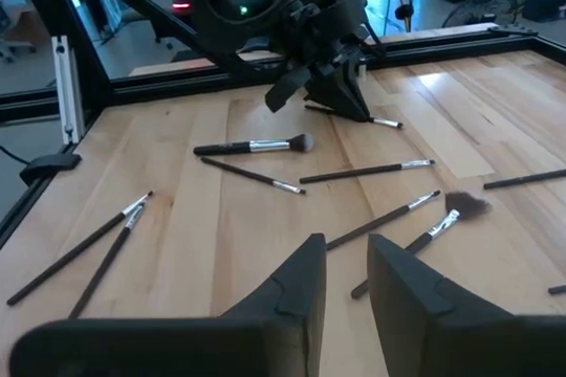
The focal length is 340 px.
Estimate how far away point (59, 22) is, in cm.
45.1
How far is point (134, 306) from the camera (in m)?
0.25
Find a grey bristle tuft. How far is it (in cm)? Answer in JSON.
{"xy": [467, 204], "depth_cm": 30.1}
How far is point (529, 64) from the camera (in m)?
0.54
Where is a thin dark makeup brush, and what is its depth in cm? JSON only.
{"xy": [121, 216], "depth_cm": 32.0}
